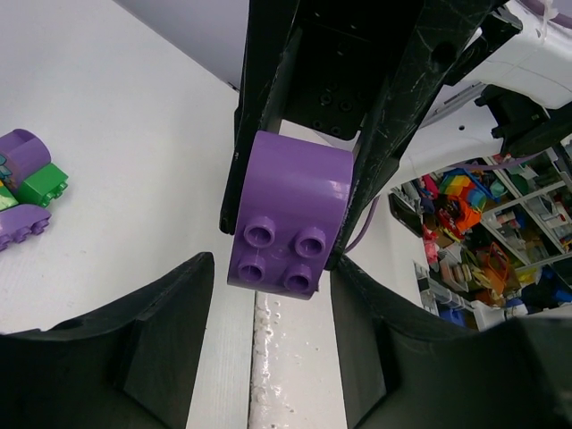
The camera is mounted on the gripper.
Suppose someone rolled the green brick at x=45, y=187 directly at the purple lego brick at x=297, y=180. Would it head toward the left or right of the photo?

Right.

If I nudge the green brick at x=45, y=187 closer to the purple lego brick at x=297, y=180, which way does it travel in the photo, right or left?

Right.

